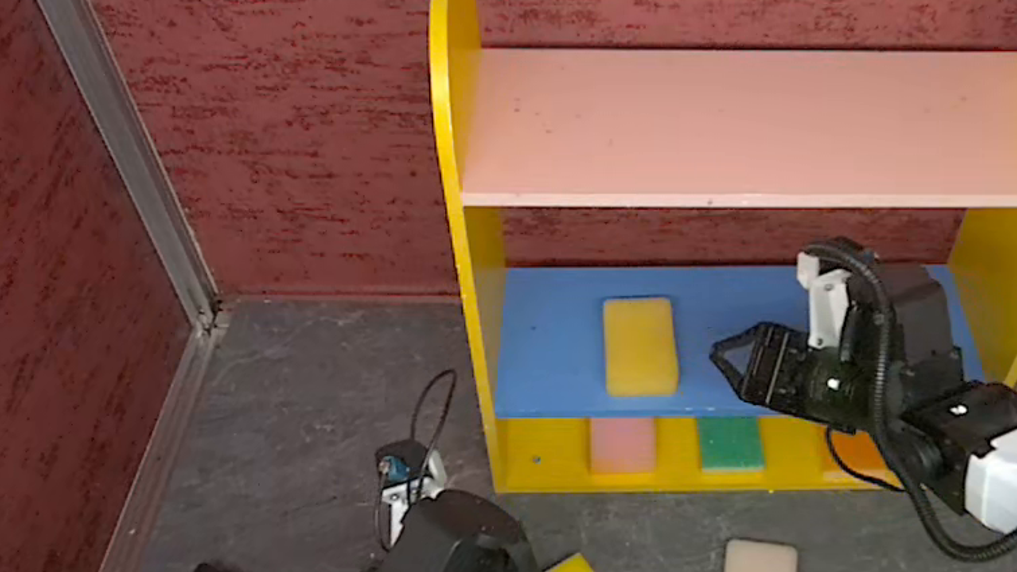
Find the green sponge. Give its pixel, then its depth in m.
(724, 444), 1.063 m
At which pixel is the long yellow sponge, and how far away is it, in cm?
(638, 331), 98.8 cm
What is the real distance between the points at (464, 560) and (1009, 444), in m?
0.34
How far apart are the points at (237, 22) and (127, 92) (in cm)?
16.2
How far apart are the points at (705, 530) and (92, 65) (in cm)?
79.2
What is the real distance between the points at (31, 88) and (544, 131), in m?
0.52
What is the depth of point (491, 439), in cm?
97.8
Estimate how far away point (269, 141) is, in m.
1.09
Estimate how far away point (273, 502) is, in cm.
104.8
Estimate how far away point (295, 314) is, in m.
1.23
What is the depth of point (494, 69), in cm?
84.7
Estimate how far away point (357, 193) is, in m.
1.15
